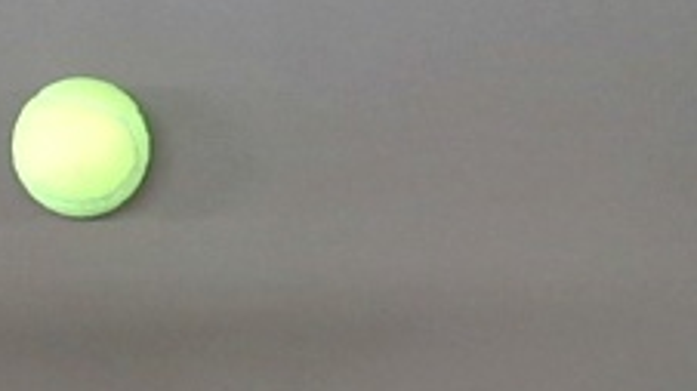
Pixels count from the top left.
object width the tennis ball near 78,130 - 6.4 centimeters.
